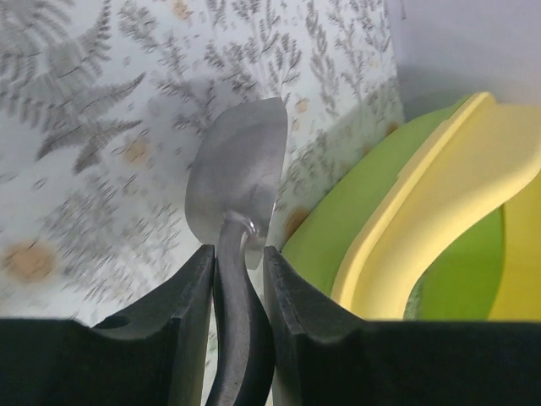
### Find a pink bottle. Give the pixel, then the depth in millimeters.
There isn't a pink bottle in this view.

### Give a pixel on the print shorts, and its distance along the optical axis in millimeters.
I don't see any print shorts in this image.

### How far forward is the metal scoop @ (x=239, y=165), measured from the fingertips along where the gripper points? A rough figure will do.
35 mm

